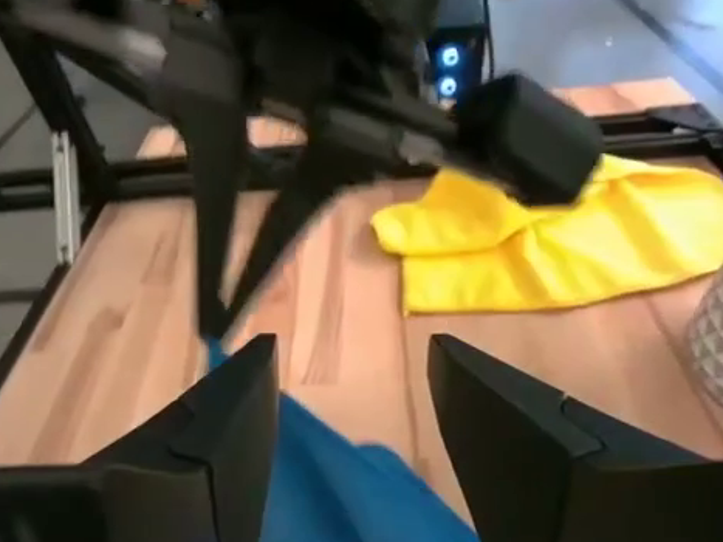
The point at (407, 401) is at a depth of 40.4 centimetres.
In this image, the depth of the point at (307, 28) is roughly 13.5 centimetres.
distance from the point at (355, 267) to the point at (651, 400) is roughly 27.4 centimetres
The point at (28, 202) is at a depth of 64.5 centimetres.
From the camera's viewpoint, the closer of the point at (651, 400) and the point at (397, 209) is the point at (651, 400).
